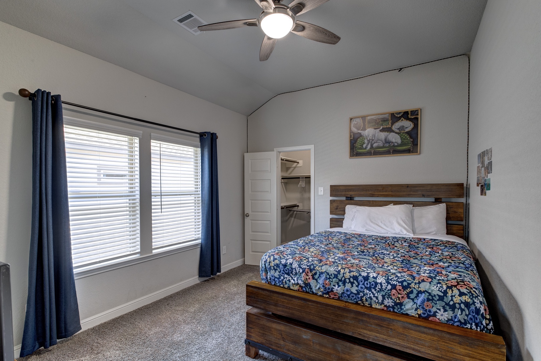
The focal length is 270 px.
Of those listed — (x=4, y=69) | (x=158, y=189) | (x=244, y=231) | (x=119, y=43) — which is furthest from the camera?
(x=244, y=231)

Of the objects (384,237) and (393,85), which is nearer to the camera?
(384,237)

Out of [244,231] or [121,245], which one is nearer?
[121,245]

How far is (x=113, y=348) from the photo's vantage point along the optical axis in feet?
7.27

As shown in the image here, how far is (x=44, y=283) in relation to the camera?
2.11 metres

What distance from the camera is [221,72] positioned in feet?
11.5

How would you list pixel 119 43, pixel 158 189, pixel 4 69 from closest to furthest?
pixel 4 69 → pixel 119 43 → pixel 158 189

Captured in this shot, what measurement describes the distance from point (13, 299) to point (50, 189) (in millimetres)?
884

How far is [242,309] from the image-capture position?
288 centimetres

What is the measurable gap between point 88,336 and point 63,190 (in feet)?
4.28

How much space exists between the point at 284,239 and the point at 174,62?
3.86 m

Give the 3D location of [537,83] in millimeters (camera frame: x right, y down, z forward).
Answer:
(1128, -410, 1135)

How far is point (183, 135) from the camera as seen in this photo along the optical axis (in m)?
3.57

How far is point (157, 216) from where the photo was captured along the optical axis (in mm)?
3238

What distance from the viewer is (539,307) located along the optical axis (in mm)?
1048

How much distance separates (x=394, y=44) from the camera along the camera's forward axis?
295 cm

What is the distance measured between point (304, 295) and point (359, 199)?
2.17 metres

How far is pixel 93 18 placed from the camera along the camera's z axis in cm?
228

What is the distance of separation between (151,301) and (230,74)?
2.98 meters

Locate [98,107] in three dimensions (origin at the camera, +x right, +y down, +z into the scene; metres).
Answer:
(-1.70, -0.72, 2.64)

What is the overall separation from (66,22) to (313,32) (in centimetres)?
205

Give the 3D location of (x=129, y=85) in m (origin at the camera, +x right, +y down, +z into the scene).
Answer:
(-1.54, -1.04, 2.93)

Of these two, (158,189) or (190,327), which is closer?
(190,327)
